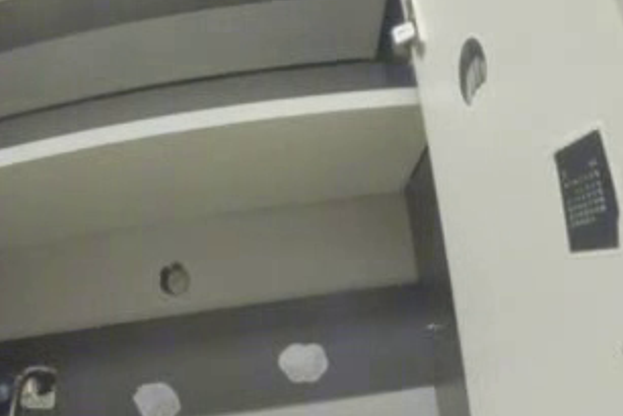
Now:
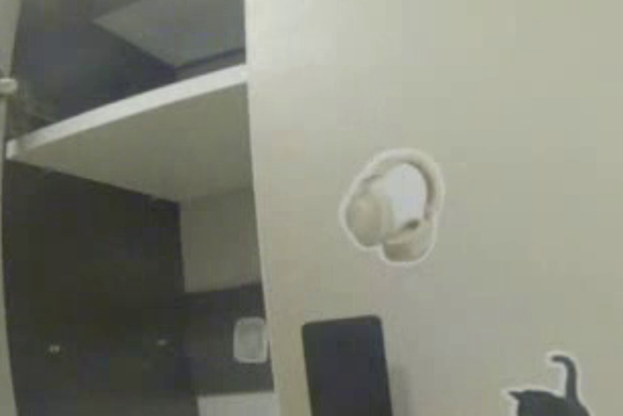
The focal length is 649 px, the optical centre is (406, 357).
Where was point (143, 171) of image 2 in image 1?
out of view
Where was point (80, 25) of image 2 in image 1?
out of view
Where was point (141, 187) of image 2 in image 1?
out of view
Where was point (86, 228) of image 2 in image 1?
out of view
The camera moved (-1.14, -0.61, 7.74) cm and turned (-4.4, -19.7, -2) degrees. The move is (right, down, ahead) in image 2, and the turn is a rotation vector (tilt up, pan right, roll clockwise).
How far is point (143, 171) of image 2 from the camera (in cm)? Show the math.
Match in image 1: out of view, so can't triangulate
Depth ≈ 52.5 cm
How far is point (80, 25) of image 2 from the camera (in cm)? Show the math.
Match in image 1: out of view, so can't triangulate
Depth ≈ 46.8 cm
